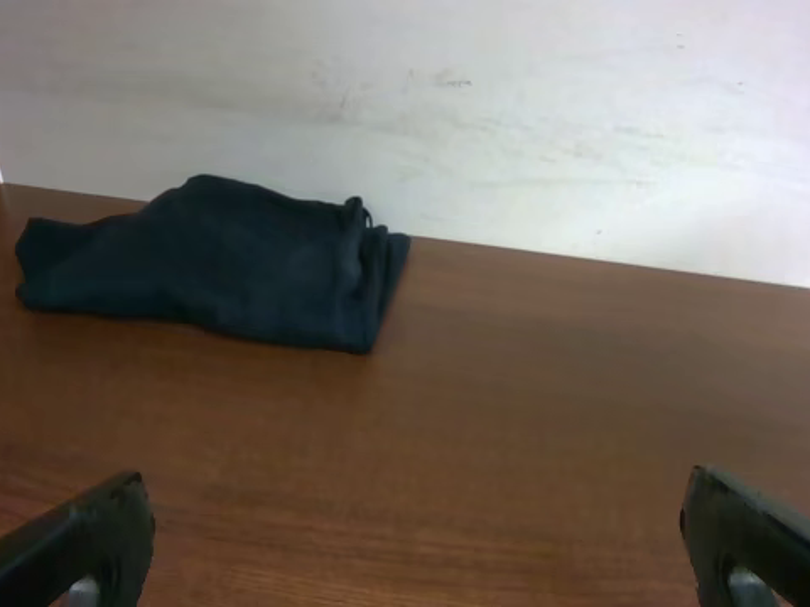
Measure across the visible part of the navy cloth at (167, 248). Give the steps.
Physical span ≈ 34.4 cm
Edges: (25, 229), (396, 280)
Span in the image = √((396 − 25)² + (280 − 229)²) = 374 px
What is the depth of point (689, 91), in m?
0.532
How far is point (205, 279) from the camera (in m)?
0.436
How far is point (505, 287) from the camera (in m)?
0.550
